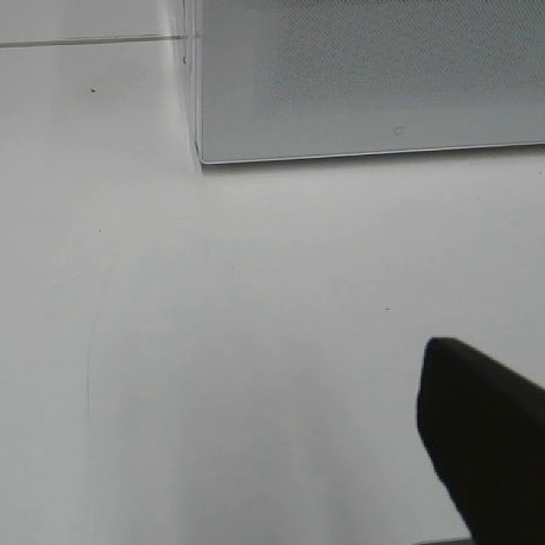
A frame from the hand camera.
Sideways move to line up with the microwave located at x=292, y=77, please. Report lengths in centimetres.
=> right 8.6
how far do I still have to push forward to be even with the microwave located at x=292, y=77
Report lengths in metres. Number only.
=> 0.396
